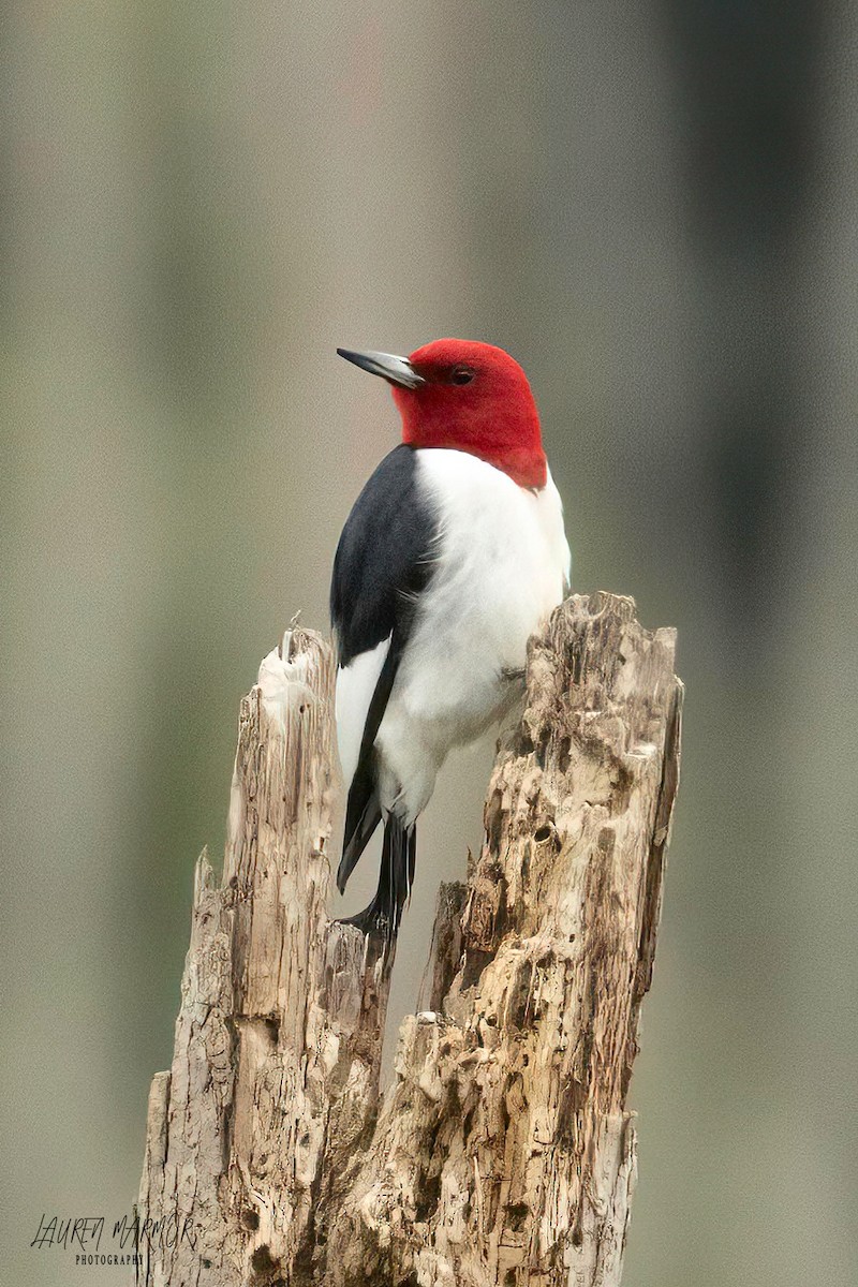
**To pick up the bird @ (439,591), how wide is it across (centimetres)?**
6.8 centimetres

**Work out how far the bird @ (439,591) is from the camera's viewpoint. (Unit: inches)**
26.2 inches

